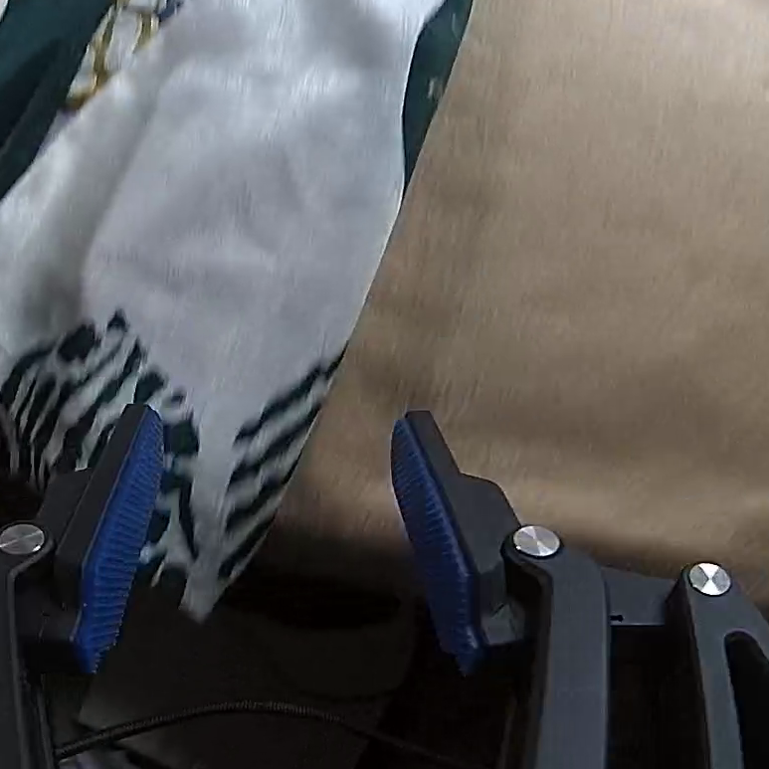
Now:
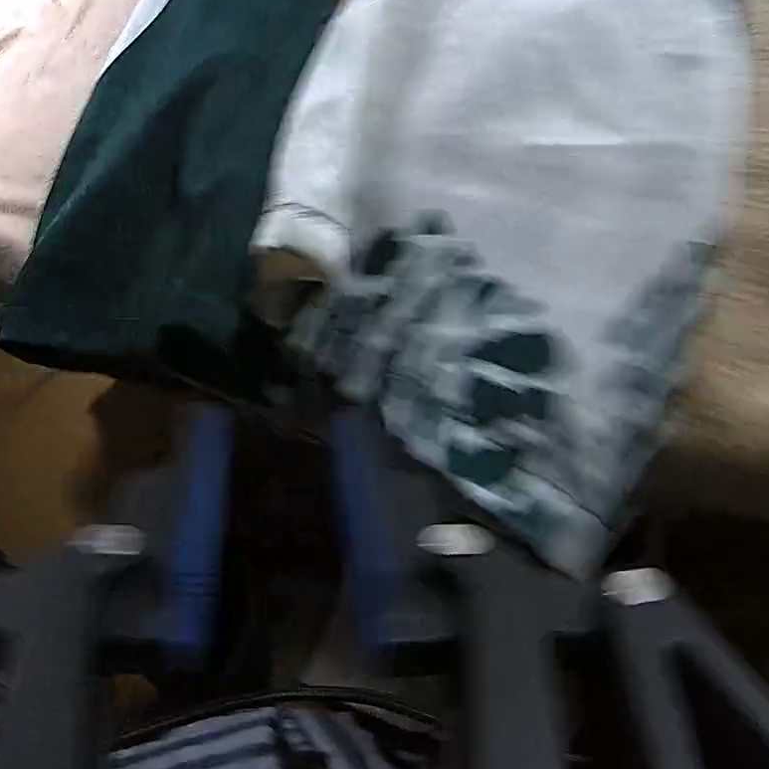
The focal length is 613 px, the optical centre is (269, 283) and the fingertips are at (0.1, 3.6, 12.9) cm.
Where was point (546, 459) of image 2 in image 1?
[176, 519]
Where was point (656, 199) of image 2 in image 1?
[294, 319]
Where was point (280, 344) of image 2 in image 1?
out of view
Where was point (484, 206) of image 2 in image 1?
[158, 310]
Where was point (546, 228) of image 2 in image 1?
[204, 334]
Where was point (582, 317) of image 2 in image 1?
[219, 413]
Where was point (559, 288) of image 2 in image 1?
[205, 387]
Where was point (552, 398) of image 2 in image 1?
[190, 478]
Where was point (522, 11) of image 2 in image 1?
[229, 140]
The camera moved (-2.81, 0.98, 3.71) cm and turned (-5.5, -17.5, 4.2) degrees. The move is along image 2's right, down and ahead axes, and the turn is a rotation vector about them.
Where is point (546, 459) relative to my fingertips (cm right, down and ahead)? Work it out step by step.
In image 1: (176, 519)
Lens distortion: too large to triangulate
Estimated depth ~ 11.4 cm
Right of the camera ~ 5.7 cm
Down from the camera ~ 3.7 cm
Offset = (right, down, depth) - fingertips = (5.7, 3.7, 11.4) - (0.1, 3.6, 12.9) = (5.6, 0.1, -1.5) cm
Between the fingers? no
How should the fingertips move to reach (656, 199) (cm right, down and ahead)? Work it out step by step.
In image 1: (294, 319)
Lens distortion: too large to triangulate
Estimated depth ~ 11.1 cm
Right of the camera ~ 8.2 cm
Down from the camera ~ -1.8 cm
Offset = (right, down, depth) - fingertips = (8.2, -1.8, 11.1) - (0.1, 3.6, 12.9) = (8.1, -5.4, -1.8) cm
Between the fingers? no
